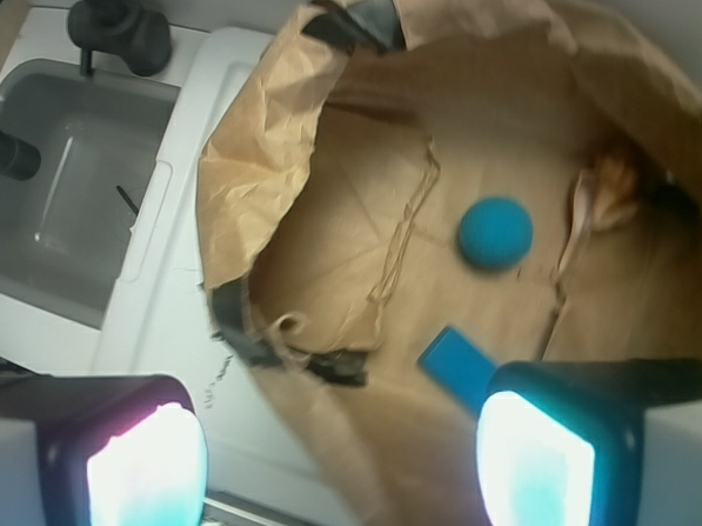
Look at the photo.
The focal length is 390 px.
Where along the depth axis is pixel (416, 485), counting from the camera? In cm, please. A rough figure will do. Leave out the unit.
17

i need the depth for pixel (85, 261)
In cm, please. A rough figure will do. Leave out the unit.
33

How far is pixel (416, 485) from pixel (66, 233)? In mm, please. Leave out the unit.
354

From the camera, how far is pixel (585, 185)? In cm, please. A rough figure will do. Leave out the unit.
23

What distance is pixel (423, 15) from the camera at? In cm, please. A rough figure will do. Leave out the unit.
15

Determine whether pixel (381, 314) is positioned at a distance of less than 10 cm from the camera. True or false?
false

